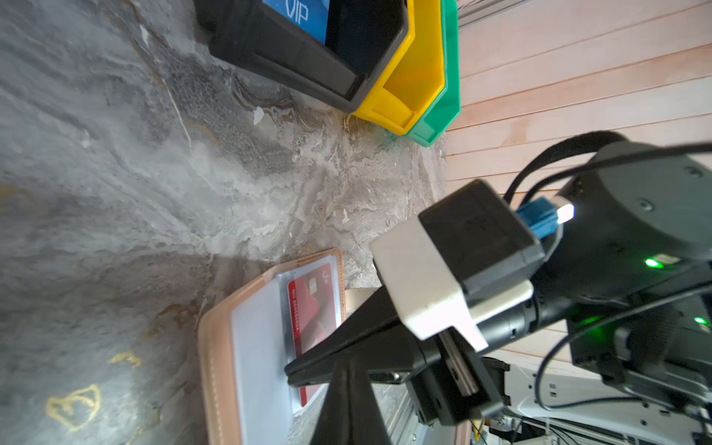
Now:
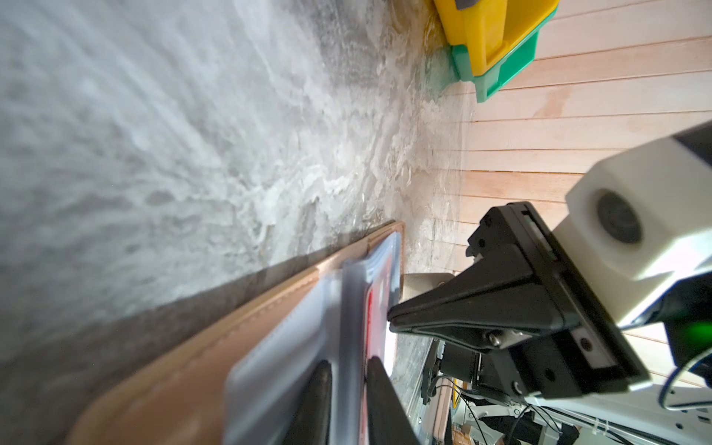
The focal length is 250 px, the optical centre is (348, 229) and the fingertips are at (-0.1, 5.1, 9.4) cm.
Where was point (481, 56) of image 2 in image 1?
[392, 125]
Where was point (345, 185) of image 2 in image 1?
[271, 229]
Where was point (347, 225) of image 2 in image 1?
[277, 252]
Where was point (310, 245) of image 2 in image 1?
[245, 264]
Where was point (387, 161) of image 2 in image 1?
[313, 209]
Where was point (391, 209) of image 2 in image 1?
[325, 240]
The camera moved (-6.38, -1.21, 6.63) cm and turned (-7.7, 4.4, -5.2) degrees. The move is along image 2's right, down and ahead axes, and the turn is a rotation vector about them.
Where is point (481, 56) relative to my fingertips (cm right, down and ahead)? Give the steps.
In image 1: (392, 125)
Lens distortion: small
Without the rotation = (392, 125) rotated by (7.7, -4.4, 5.2) degrees = (386, 89)
Disparity in x = 386 - 481 = -95 px
Pixels from centre = 386 - 348 = 38 px
Depth = (focal length · move right - pixels from centre · move ahead) / disparity = (250 · (-6.38) - 38 · 6.63) / (-95) = (-1595 - 251.94) / (-95) = -1846.94 / (-95) = 19.4 cm
Right of the camera ≈ 10.3 cm
Down from the camera ≈ -12.6 cm
From the fingertips = (right, down, depth) - fingertips = (10.3, -12.6, 19.4) - (-0.1, 5.1, 9.4) = (10.4, -17.7, 10.0) cm
Would the fingertips close on that exact spot? no
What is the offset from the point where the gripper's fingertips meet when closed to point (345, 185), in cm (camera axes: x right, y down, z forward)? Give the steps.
In image 1: (271, 229)
Lens distortion: small
Without the rotation = (271, 229) rotated by (7.7, -4.4, 5.2) degrees = (250, 187)
Disparity in x = 250 - 345 = -95 px
Pixels from centre = 250 - 348 = -98 px
Depth = (focal length · move right - pixels from centre · move ahead) / disparity = (250 · (-6.38) - (-98) · 6.63) / (-95) = (-1595 - (-649.74)) / (-95) = -945.26 / (-95) = 10.0 cm
Right of the camera ≈ -0.1 cm
Down from the camera ≈ -1.6 cm
From the fingertips = (right, down, depth) - fingertips = (-0.1, -1.6, 10.0) - (-0.1, 5.1, 9.4) = (0.0, -6.7, 0.6) cm
Would the fingertips close on that exact spot? no
